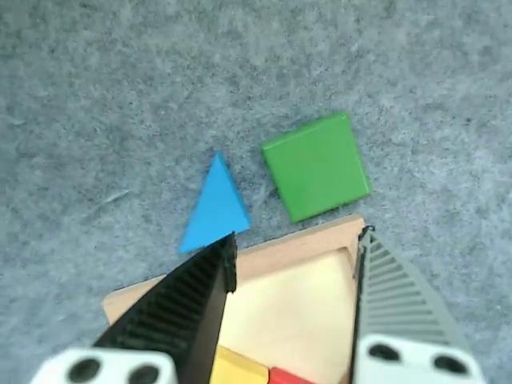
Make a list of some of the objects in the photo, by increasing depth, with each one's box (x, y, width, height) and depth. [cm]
1. green square block: [262, 114, 109, 108]; 14.4 cm
2. blue triangle block: [179, 152, 71, 101]; 15.1 cm
3. wooden tray: [102, 215, 262, 169]; 16.8 cm

